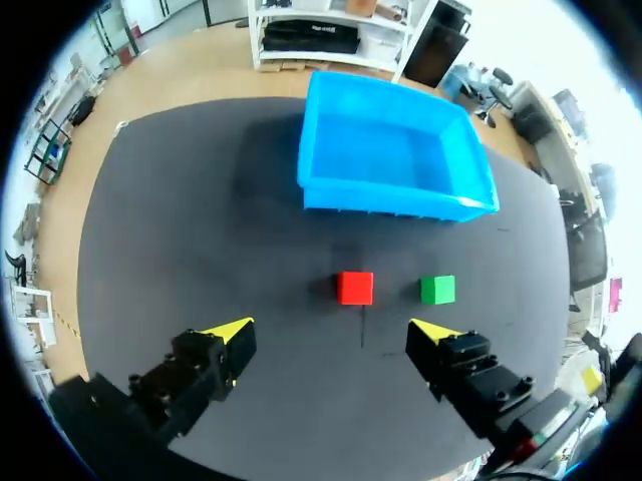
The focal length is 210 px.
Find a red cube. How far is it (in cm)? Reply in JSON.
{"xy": [355, 286], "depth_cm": 19.3}
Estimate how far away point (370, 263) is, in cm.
22.7
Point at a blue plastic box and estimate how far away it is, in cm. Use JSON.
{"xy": [386, 147], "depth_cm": 25.9}
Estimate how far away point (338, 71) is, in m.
1.22
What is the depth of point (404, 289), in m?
0.23
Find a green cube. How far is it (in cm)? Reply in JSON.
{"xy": [437, 290], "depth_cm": 20.2}
